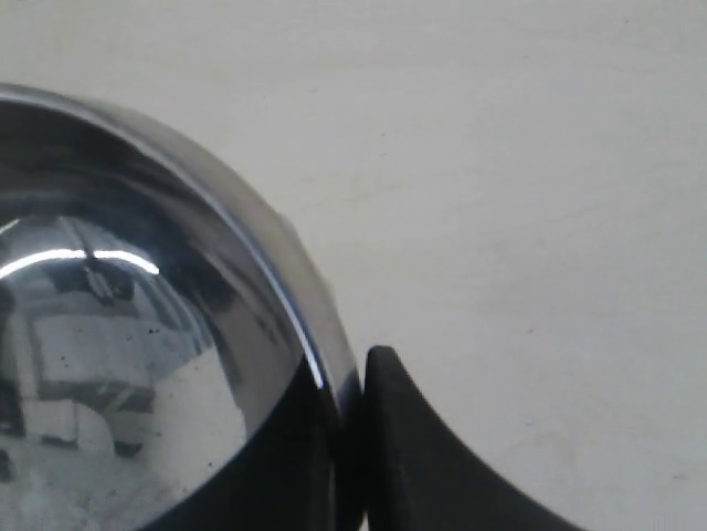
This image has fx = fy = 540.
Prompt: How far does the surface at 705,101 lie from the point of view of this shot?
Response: 0.189 m

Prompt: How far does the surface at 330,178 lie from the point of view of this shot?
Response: 0.224 m

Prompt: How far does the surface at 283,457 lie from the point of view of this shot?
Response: 0.075 m

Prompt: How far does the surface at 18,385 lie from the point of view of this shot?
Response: 0.139 m

